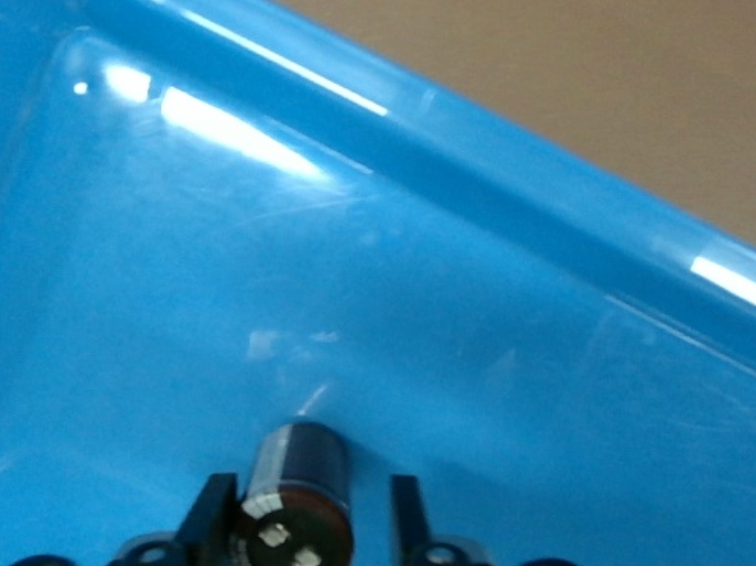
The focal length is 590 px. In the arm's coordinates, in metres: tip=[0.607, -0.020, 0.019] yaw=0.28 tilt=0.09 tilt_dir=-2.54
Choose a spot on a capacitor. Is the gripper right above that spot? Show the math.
Capacitor: pixel (297, 521)
Where the gripper would land: (311, 529)
Offset right in the picture ≈ 0.002 m
Offset up in the picture ≈ 0.016 m
Picture right, in the arm's axes = (cos(yaw), sin(yaw)) = (cos(0.28), sin(0.28)) = (0.961, 0.276)
Picture up, in the arm's axes = (-sin(yaw), cos(yaw)) = (-0.276, 0.961)
Move = offset right * picture right + offset up * picture up = 0.002 * (0.961, 0.276) + 0.016 * (-0.276, 0.961) = (-0.002, 0.016) m
New position = tip + move = (0.607, -0.020) + (-0.002, 0.016) = (0.605, -0.004) m
Length of the move = sqrt((-0.002)^2 + 0.016^2) = 0.016 m
Lined up (within 0.02 m)? 0.016 < 0.02, so yes
